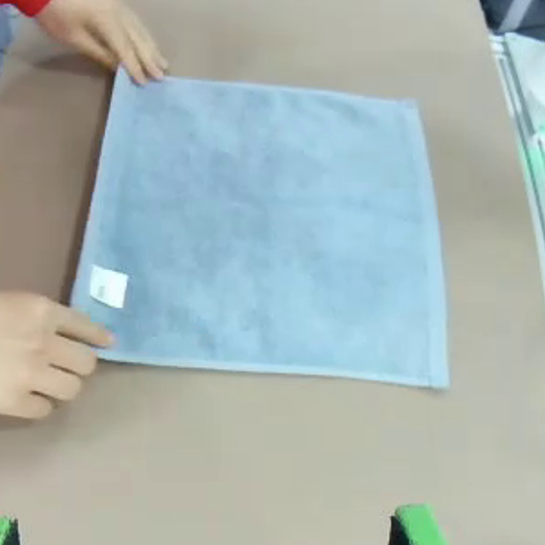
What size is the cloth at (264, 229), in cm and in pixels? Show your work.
True size ≈ 33.8 cm
Edges: (89, 214), (439, 245)
Size in the image = √((439 - 89)² + (245 - 214)²) = 351 px
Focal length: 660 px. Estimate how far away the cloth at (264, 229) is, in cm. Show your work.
Depth = focal length · true size / size in the image = 660 · 33.8 / 351 = 63.6 cm
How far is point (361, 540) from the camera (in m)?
0.497
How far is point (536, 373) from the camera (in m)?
0.564
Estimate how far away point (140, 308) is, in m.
0.568
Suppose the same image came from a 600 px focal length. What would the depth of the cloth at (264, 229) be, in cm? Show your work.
Depth = focal length · true size / size in the image = 600 · 33.8 / 351 = 57.8 cm
